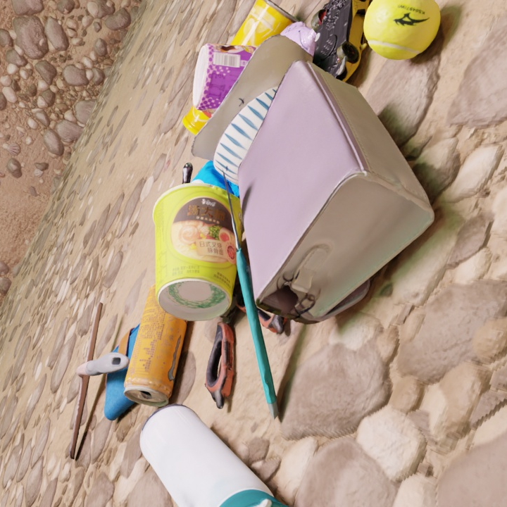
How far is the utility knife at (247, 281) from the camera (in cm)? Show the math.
Edge pixels: (223, 179), (274, 417)
Real span across the line of sight ≈ 21.3 cm
Span in the image = sqrt((274 - 223)^2 + (417 - 179)^2) = 243 px
Focal length ≈ 650 px
Depth = focal length * real span / span in the image = 650 * 21.3 / 243 = 57.0 cm
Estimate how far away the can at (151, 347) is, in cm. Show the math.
Edge pixels: (154, 288), (128, 398)
Real span across the line of sight ≈ 13.9 cm
Span in the image = sqrt((154 - 128)^2 + (398 - 288)^2) = 113 px
Depth = focal length * real span / span in the image = 650 * 13.9 / 113 = 80.0 cm
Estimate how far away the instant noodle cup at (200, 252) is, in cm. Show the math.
Edge pixels: (193, 182), (196, 320)
Real span across the line of sight ≈ 15.3 cm
Span in the image = sqrt((196 - 193)^2 + (320 - 182)^2) = 138 px
Depth = focal length * real span / span in the image = 650 * 15.3 / 138 = 72.1 cm
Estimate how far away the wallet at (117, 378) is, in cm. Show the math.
Edge pixels: (129, 330), (122, 415)
Real span across the line of sight ≈ 11.7 cm
Span in the image = sqrt((129 - 122)^2 + (415 - 330)^2) = 85 px
Depth = focal length * real span / span in the image = 650 * 11.7 / 85 = 89.5 cm
